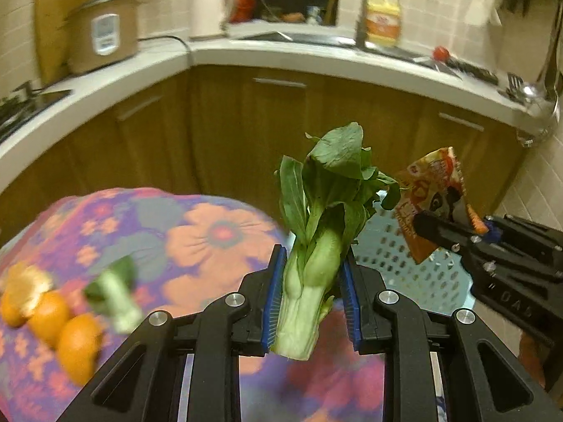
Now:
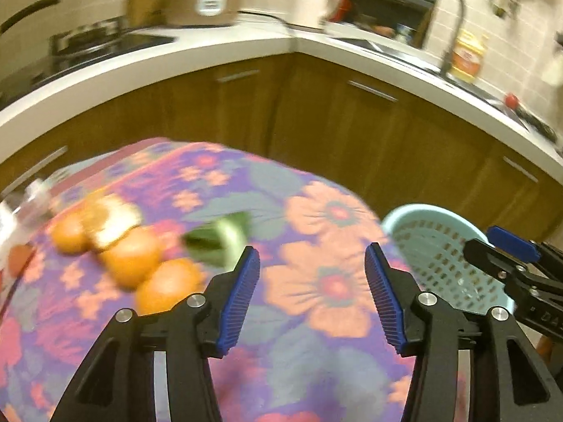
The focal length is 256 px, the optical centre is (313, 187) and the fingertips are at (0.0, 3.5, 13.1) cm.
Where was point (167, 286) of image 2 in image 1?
[73, 343]
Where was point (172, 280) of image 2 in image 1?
[76, 336]
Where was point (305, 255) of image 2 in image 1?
[186, 290]
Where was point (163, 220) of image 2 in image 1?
[71, 279]
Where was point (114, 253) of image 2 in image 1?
[35, 320]
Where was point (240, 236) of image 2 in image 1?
[121, 284]
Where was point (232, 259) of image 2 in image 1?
[117, 308]
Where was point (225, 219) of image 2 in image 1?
[109, 269]
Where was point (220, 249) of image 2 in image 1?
[104, 300]
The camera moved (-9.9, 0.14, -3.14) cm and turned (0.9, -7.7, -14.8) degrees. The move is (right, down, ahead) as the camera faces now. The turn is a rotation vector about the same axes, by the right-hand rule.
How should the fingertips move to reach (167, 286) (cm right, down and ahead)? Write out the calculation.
Match in image 1: (73, 343)
Lens distortion: too large to triangulate
Depth by eye: about 16.7 cm
Right of the camera: about -11.5 cm
Down from the camera: about 7.8 cm
Offset = (right, down, depth) - fingertips = (-11.5, 7.8, 16.7) - (0.0, 3.5, 13.1) = (-11.5, 4.3, 3.6) cm
Between the fingers? no
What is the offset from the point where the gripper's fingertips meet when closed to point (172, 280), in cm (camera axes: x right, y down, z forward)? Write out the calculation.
Match in image 1: (76, 336)
Lens distortion: too large to triangulate
Depth by eye: about 17.3 cm
Right of the camera: about -11.3 cm
Down from the camera: about 7.4 cm
Offset = (right, down, depth) - fingertips = (-11.3, 7.4, 17.3) - (0.0, 3.5, 13.1) = (-11.3, 3.9, 4.2) cm
Between the fingers? no
